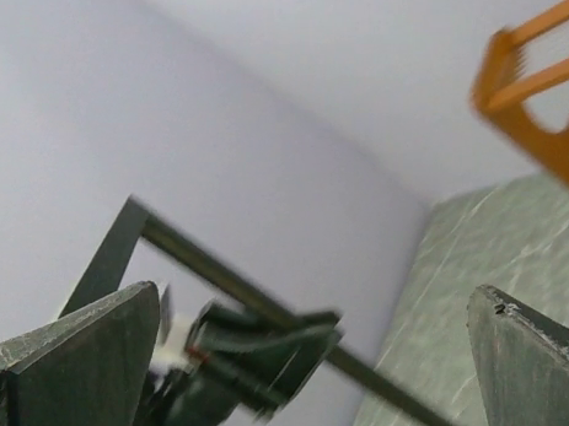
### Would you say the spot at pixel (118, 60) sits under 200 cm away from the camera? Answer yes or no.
Yes.

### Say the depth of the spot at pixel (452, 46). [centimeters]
71

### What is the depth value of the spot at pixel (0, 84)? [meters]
0.83

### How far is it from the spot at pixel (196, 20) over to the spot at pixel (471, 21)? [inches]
19

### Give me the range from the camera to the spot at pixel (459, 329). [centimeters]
81

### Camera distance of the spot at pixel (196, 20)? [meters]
0.94

